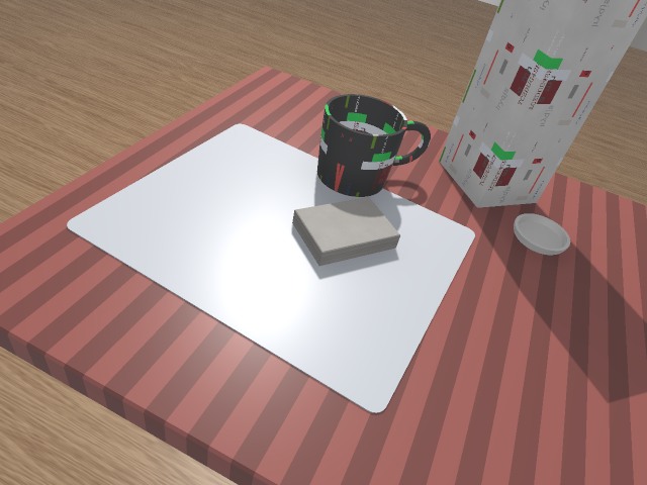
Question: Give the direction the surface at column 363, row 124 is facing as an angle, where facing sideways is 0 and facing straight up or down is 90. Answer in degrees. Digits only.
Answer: 3

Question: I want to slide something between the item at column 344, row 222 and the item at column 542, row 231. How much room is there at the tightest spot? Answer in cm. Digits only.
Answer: 14.0

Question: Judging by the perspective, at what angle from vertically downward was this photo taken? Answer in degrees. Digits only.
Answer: 48

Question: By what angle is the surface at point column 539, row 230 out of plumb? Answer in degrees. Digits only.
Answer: 90

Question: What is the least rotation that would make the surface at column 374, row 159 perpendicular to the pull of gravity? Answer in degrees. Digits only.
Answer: 87

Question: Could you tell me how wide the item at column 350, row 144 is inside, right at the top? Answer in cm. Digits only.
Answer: 7.9

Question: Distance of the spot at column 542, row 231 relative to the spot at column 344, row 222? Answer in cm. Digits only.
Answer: 22.9

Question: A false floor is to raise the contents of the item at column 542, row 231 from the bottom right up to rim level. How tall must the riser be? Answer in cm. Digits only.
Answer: 0.7

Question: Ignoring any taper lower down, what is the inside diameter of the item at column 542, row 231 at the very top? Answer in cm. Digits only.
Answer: 5.3

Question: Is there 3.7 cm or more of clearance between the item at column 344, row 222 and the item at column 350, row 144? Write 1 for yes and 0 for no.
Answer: 0

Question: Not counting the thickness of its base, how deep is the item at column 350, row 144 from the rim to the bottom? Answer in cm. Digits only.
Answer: 7.4

